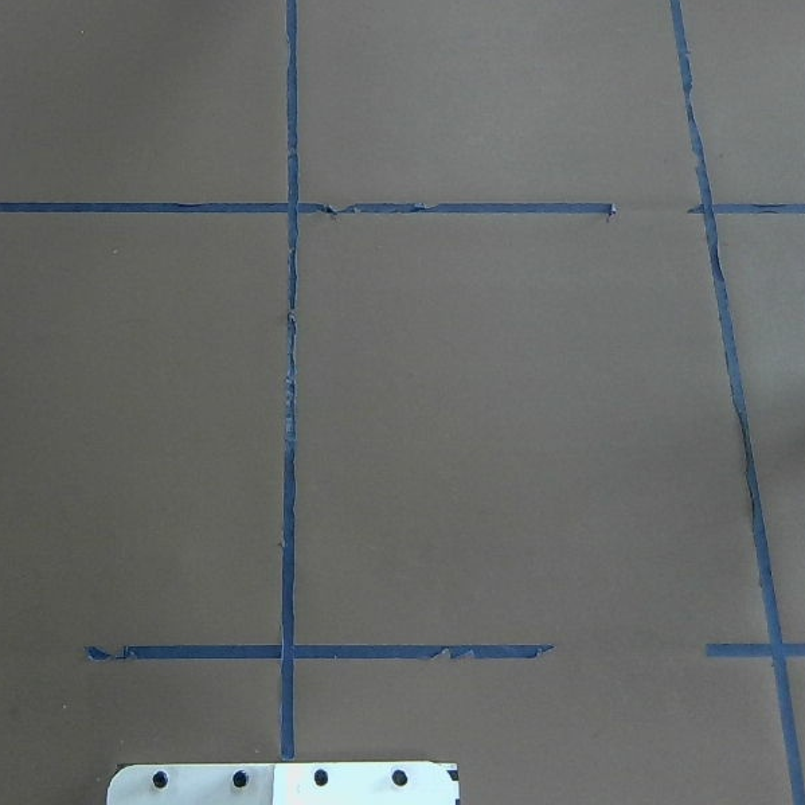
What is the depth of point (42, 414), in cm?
82.4
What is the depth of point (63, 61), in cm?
95.7
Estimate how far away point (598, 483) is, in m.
0.81
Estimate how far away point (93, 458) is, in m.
0.81
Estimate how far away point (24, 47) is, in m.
0.96
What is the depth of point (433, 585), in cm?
77.5
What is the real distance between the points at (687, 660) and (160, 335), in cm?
52.5
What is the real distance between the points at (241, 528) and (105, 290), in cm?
25.5
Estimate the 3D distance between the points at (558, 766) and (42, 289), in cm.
59.9
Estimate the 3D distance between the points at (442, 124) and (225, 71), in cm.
22.8
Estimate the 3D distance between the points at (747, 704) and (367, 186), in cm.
55.2
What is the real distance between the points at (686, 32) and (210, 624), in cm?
75.7
